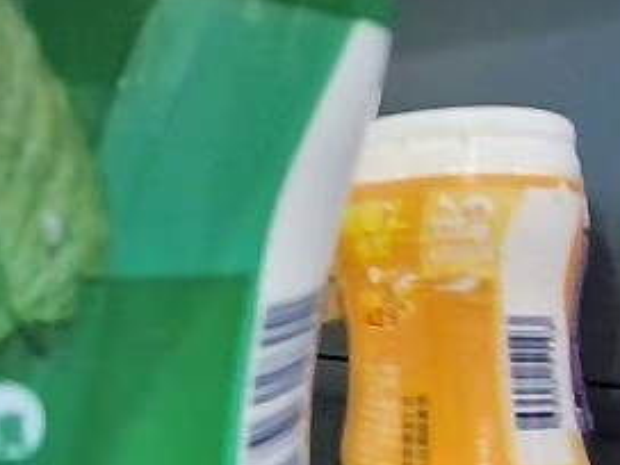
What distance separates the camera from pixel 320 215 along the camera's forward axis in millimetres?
68

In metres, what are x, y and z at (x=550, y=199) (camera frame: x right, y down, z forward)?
(0.057, -0.009, 0.204)

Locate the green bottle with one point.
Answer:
(101, 274)

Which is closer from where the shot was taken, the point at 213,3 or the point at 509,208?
the point at 213,3

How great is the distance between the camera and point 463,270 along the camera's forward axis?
0.657 feet

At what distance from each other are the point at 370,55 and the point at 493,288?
14.1 cm

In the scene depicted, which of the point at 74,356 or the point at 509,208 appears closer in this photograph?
the point at 74,356

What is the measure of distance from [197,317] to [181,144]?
14mm

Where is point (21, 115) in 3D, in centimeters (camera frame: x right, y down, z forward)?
(-2.1, -0.9, 5.0)

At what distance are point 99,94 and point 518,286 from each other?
165mm

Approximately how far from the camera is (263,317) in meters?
0.064

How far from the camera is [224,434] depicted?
2.46 inches

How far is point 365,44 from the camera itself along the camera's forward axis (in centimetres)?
6.7

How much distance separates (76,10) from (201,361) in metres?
0.030

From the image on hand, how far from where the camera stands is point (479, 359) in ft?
0.659

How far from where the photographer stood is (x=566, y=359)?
210mm

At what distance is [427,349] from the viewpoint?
0.666 ft
